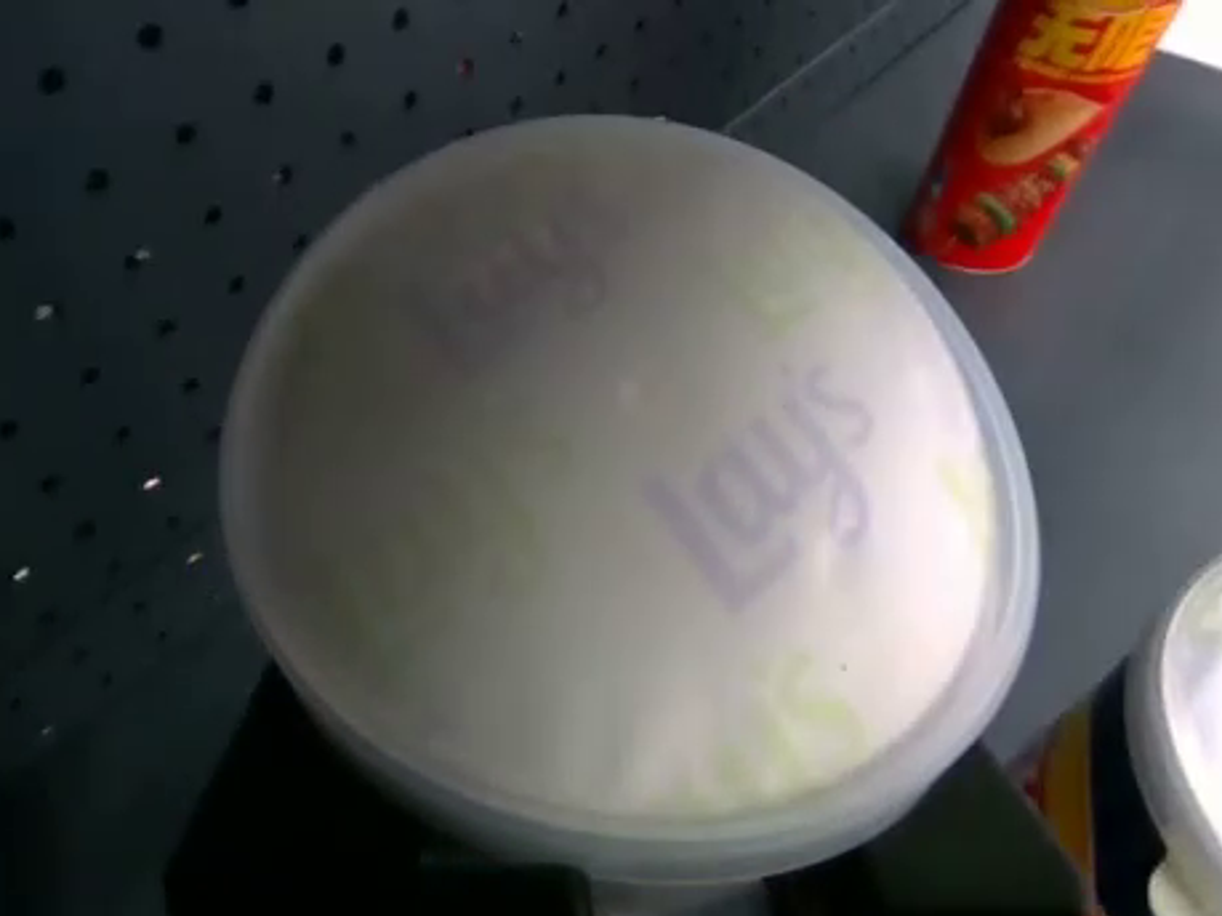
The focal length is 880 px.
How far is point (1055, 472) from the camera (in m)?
0.365
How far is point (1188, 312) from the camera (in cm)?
42.2
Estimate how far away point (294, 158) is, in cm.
25.3
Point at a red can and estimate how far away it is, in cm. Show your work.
Position in the image: (1026, 134)
Edges: (966, 78), (1093, 152)
Size in the image = sqrt((1093 - 966)^2 + (152 - 78)^2) = 147 px
Physical size: about 6.5 cm
Depth = focal length * physical size / size in the image = 880 * 6.5 / 147 = 38.9 cm
